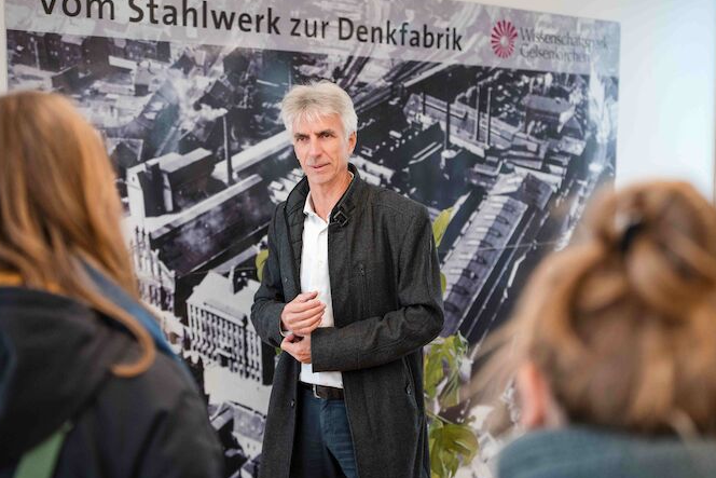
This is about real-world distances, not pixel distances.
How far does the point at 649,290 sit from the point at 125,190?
101 inches

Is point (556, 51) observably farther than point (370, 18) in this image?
Yes

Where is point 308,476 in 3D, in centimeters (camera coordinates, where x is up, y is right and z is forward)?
(-79, -16, 282)

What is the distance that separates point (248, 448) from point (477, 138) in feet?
5.91

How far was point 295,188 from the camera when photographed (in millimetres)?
2920

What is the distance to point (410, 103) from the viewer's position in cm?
386

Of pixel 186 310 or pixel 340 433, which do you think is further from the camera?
pixel 186 310

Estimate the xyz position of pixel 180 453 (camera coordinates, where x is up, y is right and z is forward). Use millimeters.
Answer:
(-306, -253, 1215)

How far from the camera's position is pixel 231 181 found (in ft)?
11.1

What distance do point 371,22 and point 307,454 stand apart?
6.22 feet

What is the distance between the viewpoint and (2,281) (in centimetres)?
118

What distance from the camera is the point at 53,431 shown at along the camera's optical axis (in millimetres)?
1144

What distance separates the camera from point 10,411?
110cm

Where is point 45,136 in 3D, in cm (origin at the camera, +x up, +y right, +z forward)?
(15, -45, 123)

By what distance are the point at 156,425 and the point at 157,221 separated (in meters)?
2.09

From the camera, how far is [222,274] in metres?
3.39

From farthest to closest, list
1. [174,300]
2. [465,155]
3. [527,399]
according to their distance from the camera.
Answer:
[465,155] > [174,300] > [527,399]

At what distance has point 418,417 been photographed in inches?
110

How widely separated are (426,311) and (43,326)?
5.55ft

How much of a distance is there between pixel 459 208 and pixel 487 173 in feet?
0.81

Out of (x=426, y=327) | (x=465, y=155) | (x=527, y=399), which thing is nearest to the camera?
(x=527, y=399)

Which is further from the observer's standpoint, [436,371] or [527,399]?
[436,371]

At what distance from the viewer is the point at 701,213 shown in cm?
89
